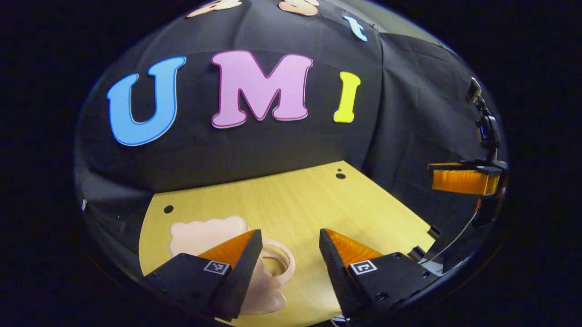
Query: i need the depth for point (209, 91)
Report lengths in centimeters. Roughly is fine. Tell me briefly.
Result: Depth: 33 cm.
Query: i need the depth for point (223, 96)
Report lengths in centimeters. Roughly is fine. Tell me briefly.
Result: Depth: 37 cm.
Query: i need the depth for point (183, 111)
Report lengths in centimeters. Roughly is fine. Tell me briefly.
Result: Depth: 32 cm.
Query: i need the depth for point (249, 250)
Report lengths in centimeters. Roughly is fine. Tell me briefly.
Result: Depth: 9 cm.
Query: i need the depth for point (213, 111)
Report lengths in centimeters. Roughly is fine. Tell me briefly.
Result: Depth: 38 cm.
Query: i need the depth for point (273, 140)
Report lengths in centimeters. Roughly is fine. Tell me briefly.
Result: Depth: 57 cm.
